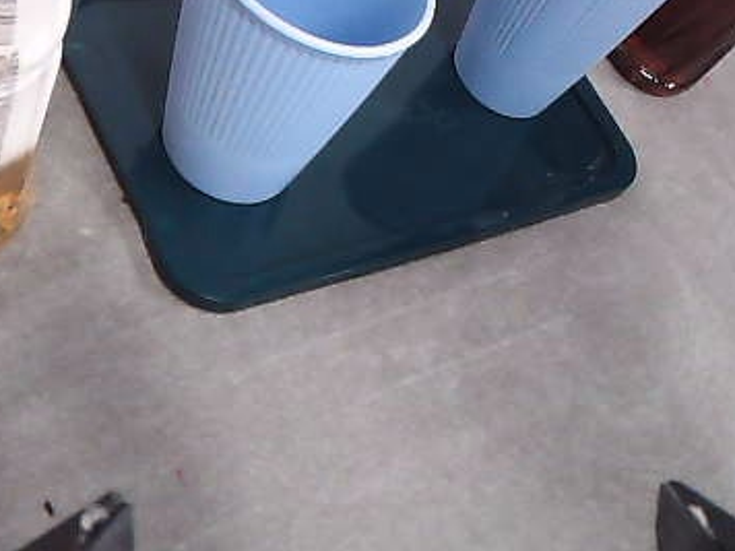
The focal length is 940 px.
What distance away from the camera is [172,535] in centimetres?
31.4

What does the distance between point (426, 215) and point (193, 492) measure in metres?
0.17

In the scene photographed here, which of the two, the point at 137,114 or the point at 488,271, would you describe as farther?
the point at 488,271

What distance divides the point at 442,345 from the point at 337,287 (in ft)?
0.17

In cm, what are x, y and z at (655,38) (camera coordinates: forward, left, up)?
(51.5, -15.9, 13.1)

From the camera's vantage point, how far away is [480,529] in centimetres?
36.0

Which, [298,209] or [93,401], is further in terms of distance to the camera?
[298,209]

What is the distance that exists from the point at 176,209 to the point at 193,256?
2.2 centimetres

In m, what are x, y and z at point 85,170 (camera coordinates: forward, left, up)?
(0.369, 0.109, 0.041)

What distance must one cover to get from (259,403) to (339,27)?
0.15 meters

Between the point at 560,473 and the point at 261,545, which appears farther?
the point at 560,473

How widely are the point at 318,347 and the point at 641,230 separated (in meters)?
0.20

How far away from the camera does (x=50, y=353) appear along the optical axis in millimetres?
328

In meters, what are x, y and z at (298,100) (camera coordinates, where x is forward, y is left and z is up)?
(0.320, 0.023, 0.060)

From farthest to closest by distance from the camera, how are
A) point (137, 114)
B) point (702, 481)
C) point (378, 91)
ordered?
1. point (378, 91)
2. point (702, 481)
3. point (137, 114)

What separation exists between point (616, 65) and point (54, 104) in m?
0.32

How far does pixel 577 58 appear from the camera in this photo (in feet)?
1.44

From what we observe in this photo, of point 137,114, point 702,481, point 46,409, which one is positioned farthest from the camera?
point 702,481

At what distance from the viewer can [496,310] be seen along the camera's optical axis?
0.42m

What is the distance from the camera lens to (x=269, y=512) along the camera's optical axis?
0.33 metres

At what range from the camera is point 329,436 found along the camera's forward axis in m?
0.35

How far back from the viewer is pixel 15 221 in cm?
33.1

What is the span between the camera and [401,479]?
35.7 centimetres
